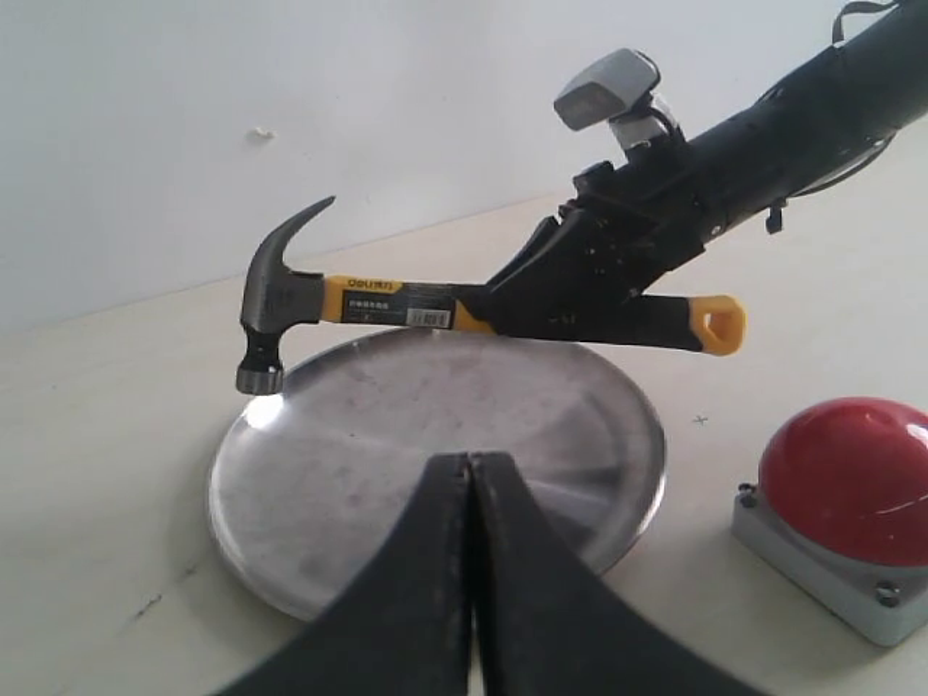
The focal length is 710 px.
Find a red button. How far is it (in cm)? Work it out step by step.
Position in the image: (846, 467)
Opposite edges: (843, 399), (843, 554)
Apparent span = 554 - 399 = 155 px
True span: about 7.0 cm
Depth = focal length * true span / apparent span = 710 * 7.0 / 155 = 32.1 cm
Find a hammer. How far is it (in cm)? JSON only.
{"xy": [284, 297], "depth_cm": 36.1}
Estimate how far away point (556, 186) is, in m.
0.79
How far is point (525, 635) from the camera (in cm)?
6.7
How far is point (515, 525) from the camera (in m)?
0.09
